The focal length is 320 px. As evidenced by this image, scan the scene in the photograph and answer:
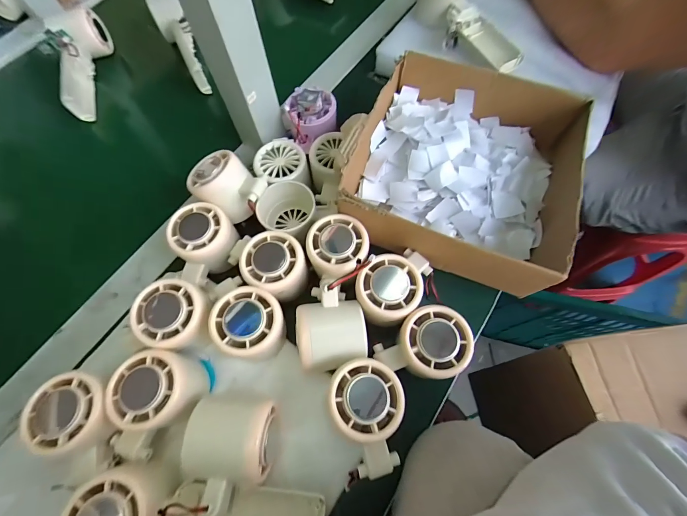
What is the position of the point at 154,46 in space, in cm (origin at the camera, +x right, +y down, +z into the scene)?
(-36.3, -40.7, 61.0)

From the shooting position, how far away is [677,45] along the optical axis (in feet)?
1.129

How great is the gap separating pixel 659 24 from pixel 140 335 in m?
0.603

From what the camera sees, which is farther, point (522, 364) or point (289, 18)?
point (289, 18)

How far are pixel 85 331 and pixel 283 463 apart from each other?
0.754 feet

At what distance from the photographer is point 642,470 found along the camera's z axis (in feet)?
0.499

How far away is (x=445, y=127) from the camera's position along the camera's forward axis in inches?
13.23

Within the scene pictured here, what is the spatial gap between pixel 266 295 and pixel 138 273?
0.173m

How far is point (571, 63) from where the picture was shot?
42.2cm

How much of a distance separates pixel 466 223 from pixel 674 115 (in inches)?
20.51

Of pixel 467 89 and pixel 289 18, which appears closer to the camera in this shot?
pixel 467 89

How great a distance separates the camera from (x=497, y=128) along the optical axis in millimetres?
355

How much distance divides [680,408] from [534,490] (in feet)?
0.820

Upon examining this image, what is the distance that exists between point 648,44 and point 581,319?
539 mm

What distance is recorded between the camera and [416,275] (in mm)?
270

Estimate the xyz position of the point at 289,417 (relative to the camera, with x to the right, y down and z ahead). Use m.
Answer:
(-0.046, 0.134, 0.268)

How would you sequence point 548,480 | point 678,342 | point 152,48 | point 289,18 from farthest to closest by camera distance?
1. point 152,48
2. point 289,18
3. point 678,342
4. point 548,480

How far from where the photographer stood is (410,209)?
12.93 inches

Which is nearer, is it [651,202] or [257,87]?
[257,87]

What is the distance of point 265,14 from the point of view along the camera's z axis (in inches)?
21.20

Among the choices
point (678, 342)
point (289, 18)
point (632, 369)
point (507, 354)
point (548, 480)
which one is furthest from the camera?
point (507, 354)

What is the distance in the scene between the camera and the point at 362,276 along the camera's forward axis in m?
0.271

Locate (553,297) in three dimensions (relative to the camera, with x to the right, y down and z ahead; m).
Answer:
(0.426, 0.079, 0.644)
